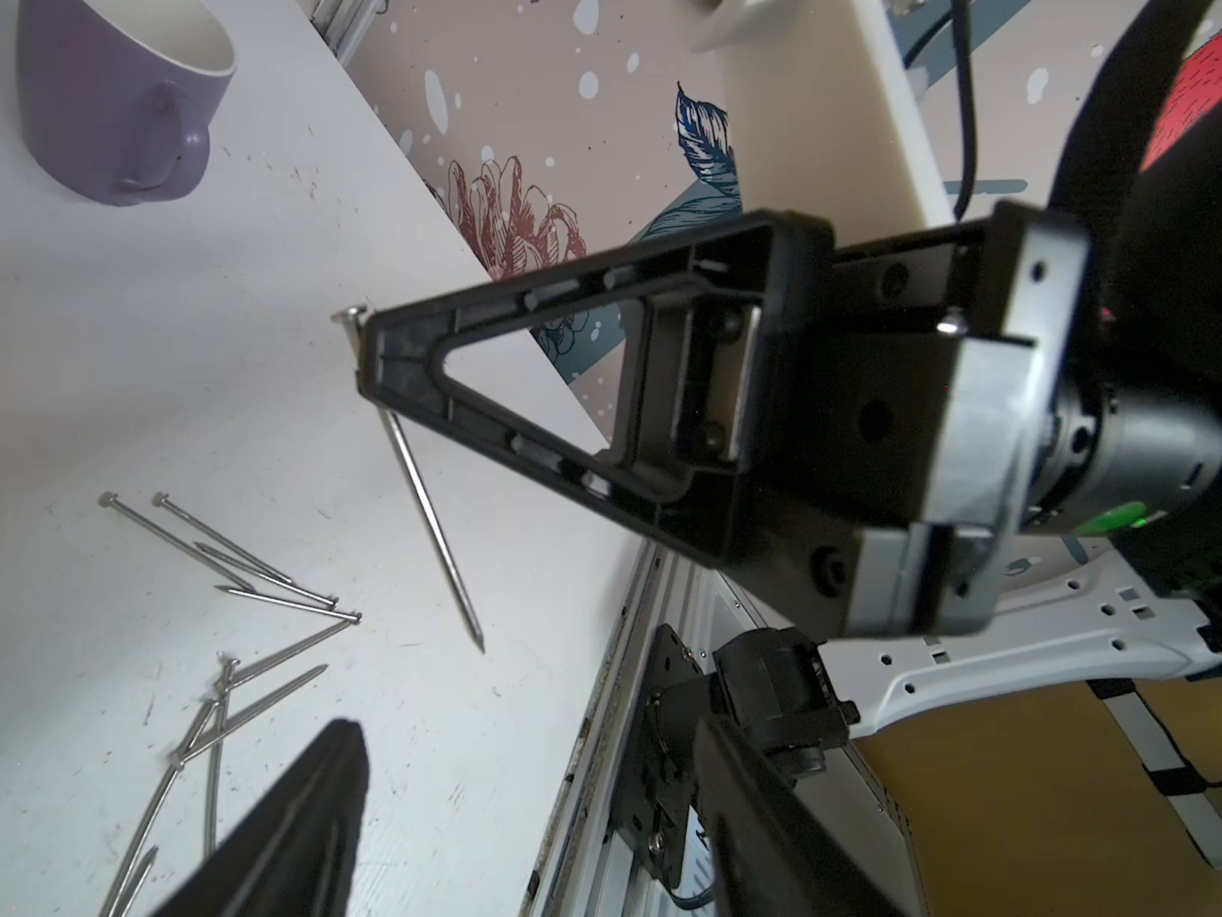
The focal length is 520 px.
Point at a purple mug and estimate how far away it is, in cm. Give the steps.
Pixel: (124, 68)
Endpoints: (19, 102), (218, 102)
Size in the image = 218 - 19 = 199 px
Physical size: about 9.7 cm
Depth = focal length * physical size / size in the image = 520 * 9.7 / 199 = 25.3 cm
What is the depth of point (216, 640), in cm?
23.7
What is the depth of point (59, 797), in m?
0.18
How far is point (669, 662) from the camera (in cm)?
49.1
